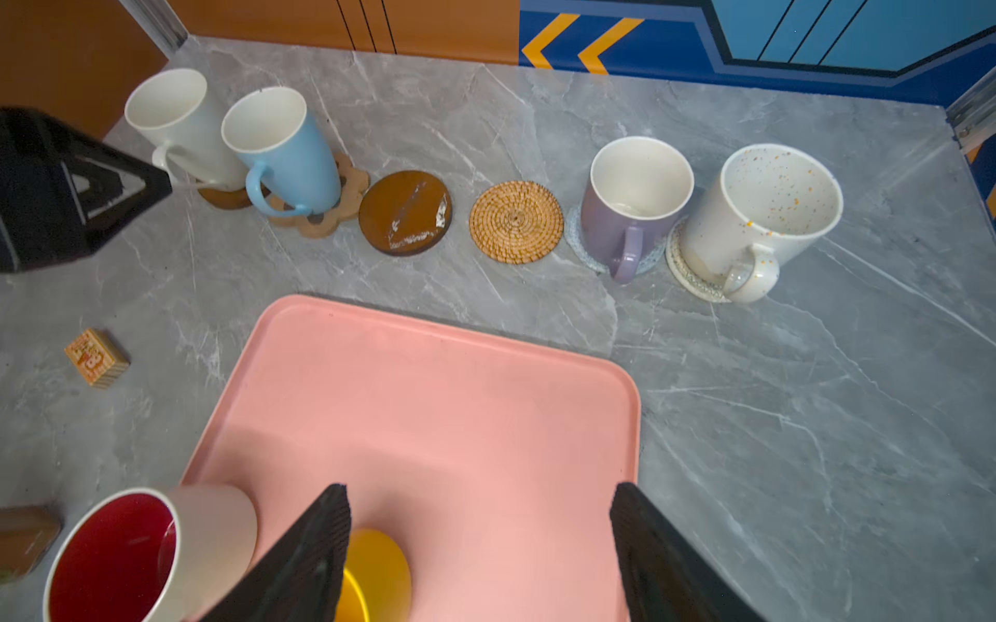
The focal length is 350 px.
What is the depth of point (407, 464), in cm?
30.8
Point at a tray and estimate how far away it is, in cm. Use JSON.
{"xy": [431, 403], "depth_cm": 32.7}
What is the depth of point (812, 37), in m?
0.433
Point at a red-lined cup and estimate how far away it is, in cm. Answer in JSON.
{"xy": [118, 555], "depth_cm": 25.7}
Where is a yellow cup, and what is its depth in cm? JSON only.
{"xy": [377, 565], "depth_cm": 23.3}
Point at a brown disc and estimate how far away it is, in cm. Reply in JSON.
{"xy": [405, 213], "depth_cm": 40.5}
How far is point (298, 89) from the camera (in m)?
0.523
